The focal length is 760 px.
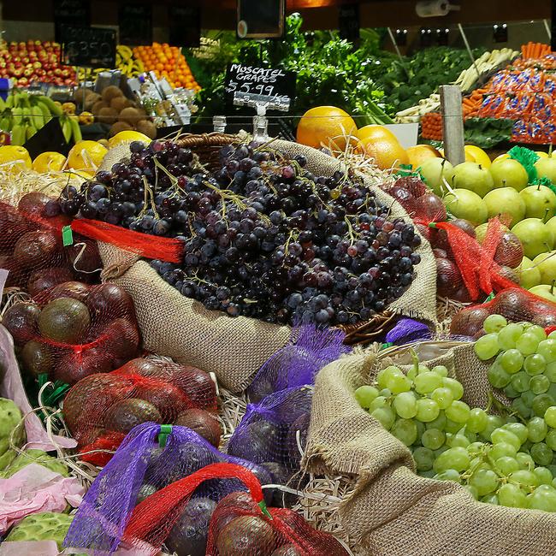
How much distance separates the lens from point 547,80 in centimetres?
528

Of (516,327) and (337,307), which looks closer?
(516,327)

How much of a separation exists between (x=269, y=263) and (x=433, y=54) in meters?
5.21

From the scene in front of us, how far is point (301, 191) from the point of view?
217 cm

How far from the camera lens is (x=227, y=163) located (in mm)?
2252

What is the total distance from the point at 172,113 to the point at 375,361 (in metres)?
3.50

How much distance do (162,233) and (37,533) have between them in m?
0.97

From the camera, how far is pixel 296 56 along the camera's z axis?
5184mm

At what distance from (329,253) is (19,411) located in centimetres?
91

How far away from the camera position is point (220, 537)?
1.22 metres

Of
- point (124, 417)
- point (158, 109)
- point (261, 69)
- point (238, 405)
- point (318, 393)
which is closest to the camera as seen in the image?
point (318, 393)

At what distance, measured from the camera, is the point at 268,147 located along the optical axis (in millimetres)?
2377

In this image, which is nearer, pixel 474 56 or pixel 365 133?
pixel 365 133

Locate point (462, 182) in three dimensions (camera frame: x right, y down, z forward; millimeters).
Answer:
(718, -371, 2959)

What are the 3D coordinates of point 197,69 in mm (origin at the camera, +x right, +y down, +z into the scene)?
(-649, -1672, 6098)

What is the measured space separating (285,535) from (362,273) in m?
1.00

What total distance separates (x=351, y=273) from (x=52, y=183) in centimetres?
120

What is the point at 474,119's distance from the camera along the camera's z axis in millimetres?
5020

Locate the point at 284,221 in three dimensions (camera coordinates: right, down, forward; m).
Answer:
(0.02, -0.15, 2.09)

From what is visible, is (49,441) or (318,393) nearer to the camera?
(318,393)

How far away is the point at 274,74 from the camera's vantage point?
3188 millimetres

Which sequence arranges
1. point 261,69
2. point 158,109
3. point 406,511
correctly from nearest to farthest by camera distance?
point 406,511, point 261,69, point 158,109

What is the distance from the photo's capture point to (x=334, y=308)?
6.62 feet
